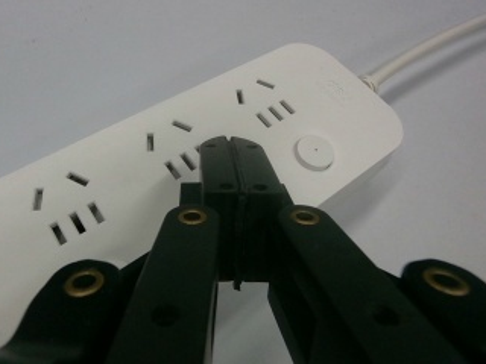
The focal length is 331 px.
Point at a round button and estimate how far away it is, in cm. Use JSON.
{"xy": [314, 152], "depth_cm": 12.4}
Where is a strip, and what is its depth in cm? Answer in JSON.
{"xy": [134, 188], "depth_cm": 11.0}
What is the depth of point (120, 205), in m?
0.107
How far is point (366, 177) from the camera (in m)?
0.135
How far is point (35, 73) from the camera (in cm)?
17.4
